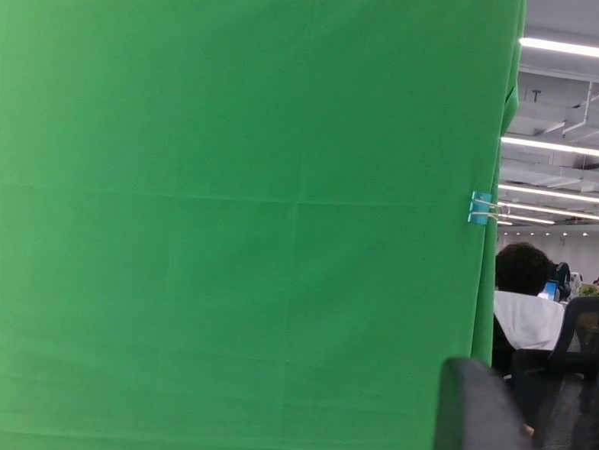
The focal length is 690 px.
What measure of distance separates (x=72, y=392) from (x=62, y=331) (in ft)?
0.21

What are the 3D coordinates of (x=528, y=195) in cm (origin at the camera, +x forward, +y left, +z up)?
(615.4, -202.4, 25.7)

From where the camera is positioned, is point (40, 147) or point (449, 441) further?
point (40, 147)

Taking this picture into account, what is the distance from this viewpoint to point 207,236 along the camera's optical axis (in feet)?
2.43

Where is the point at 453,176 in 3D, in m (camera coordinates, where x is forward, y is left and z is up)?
(0.750, -0.167, 0.053)

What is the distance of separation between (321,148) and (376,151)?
0.195 ft

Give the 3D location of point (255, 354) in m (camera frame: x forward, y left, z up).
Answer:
(0.737, 0.047, -0.138)

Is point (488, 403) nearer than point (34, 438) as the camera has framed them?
Yes

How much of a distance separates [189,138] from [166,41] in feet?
0.35

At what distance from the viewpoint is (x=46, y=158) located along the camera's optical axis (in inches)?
29.18

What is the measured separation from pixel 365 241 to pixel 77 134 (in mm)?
330

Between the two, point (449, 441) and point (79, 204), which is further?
point (79, 204)

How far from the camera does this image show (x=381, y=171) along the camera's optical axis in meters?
0.75

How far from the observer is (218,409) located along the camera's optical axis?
733 mm

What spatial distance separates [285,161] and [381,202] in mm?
113

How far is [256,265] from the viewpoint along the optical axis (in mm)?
742

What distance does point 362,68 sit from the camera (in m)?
0.75

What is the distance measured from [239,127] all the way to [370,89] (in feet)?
0.49

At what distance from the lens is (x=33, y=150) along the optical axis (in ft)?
2.43

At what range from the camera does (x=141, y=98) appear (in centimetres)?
74.6

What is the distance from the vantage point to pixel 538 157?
6.15 metres
